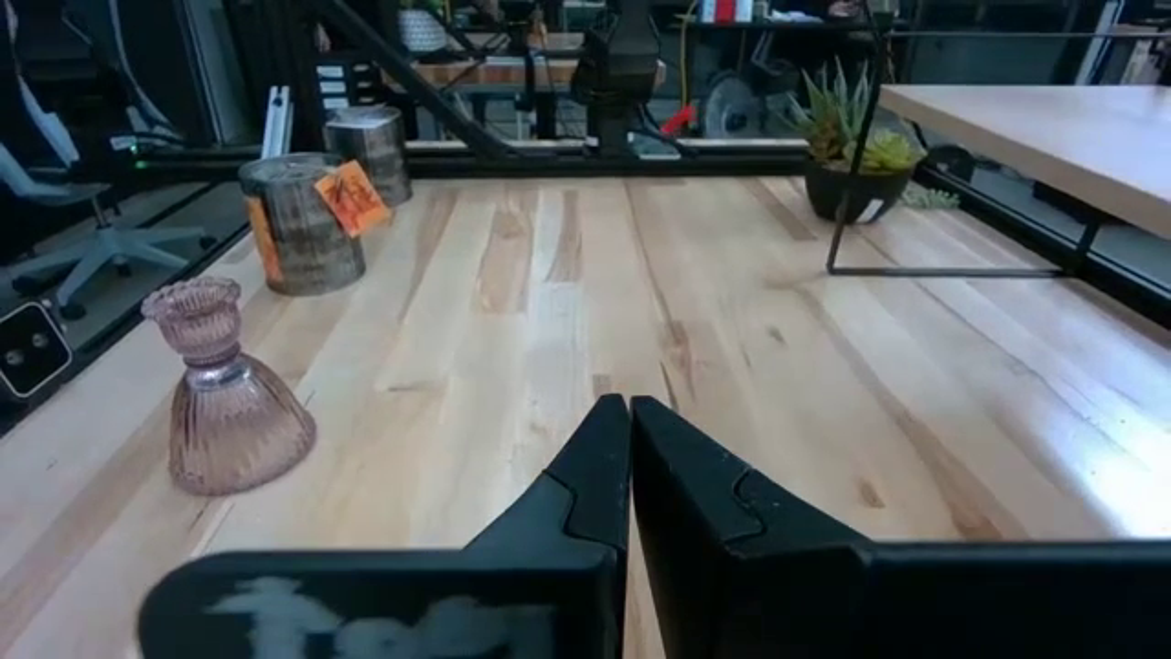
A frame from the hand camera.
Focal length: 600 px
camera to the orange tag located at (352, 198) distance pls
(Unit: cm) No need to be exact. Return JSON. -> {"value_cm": 44}
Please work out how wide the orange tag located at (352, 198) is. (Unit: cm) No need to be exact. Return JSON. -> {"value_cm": 4}
